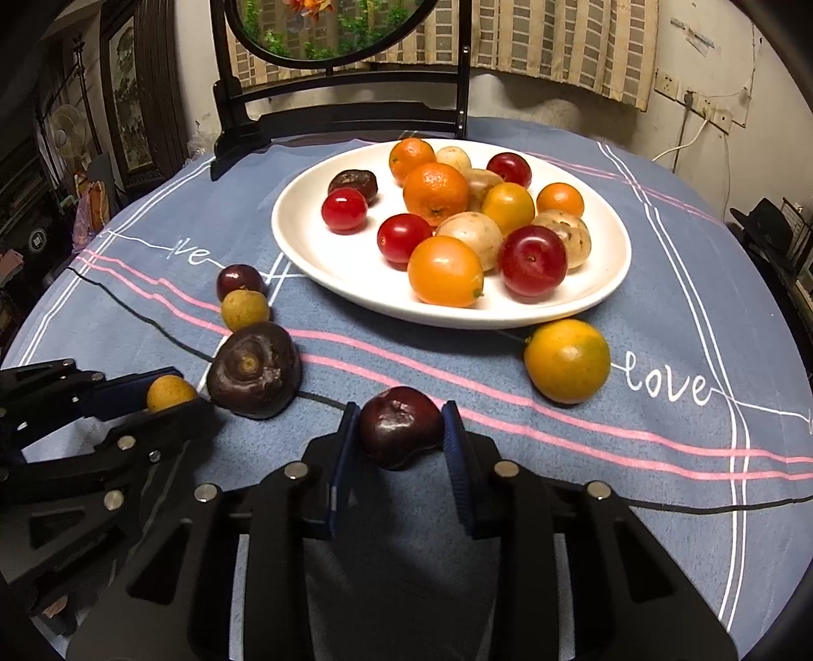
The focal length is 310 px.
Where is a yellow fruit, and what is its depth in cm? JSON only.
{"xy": [565, 356], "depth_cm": 11.7}
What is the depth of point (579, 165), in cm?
29.7
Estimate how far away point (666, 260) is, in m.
0.189
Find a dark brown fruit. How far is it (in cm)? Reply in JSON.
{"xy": [255, 375], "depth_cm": 12.5}
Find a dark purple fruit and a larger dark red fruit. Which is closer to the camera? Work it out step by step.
Dark purple fruit: at (399, 423), depth ~ 10.7 cm
Larger dark red fruit: at (532, 260), depth ~ 14.3 cm
Comparison: 10.7 < 14.3
Answer: dark purple fruit
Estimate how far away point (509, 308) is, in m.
0.160
